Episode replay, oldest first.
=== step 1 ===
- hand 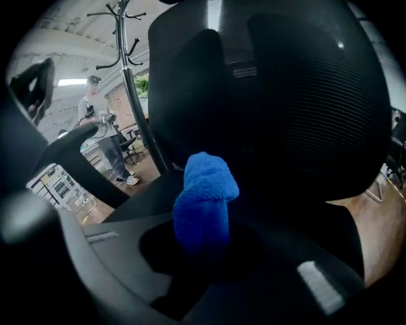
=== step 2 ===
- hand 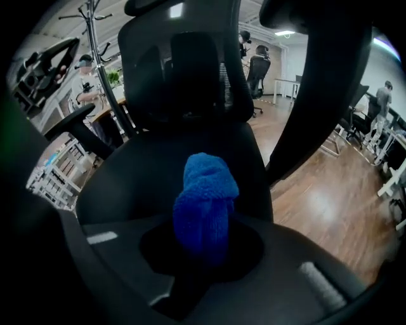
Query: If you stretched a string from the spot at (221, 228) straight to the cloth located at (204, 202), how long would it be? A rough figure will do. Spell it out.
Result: three centimetres
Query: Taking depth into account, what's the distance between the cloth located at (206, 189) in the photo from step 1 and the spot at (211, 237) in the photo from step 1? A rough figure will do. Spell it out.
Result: four centimetres
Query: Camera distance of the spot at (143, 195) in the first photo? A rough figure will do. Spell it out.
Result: twenty-two centimetres
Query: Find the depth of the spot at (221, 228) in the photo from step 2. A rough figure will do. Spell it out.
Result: six centimetres
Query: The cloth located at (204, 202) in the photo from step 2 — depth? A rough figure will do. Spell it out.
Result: six centimetres
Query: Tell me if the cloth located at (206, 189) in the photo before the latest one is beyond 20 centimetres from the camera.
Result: no
